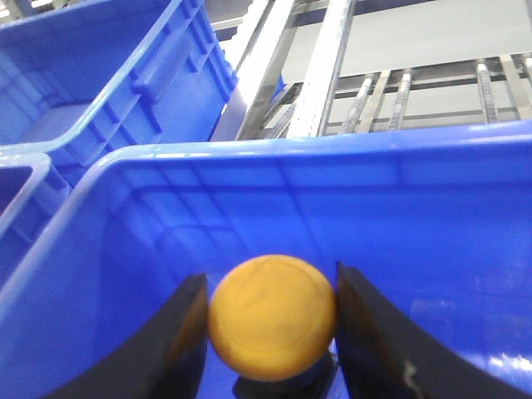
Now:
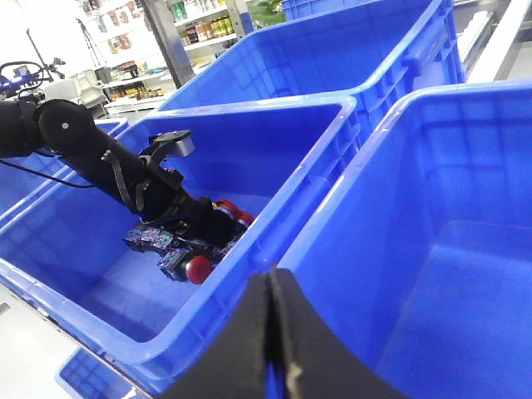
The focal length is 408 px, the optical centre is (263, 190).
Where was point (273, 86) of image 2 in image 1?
[38, 93]
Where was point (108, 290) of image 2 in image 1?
out of view
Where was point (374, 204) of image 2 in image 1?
[56, 329]
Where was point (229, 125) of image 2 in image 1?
out of view
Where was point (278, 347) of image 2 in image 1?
on the gripper
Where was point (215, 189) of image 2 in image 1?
out of view
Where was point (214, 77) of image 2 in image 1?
out of view
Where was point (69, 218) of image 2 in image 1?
out of view
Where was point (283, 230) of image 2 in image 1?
out of view
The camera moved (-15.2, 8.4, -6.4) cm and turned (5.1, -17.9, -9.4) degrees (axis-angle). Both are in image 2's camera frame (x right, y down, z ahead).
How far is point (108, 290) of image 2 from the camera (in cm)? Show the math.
Same point in image 1: out of view, so can't triangulate
Depth ~ 63.1 cm
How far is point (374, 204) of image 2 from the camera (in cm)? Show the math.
Same point in image 1: (56, 329)
Lens distortion: small
With the camera's turn undone = (56, 329) rotated by (-5.1, 17.9, 9.4) degrees = (174, 330)
Parallax in x = 174 - 374 = -200 px
Pixels from centre = 174 - 263 = -89 px
Depth = (focal length * move right - pixels from centre * move ahead) / parallax = (408 * (-15.2) - (-89) * (-6.4)) / (-200) = (-6201.6 - 569.6) / (-200) = -6771.2 / (-200) = 33.9 cm
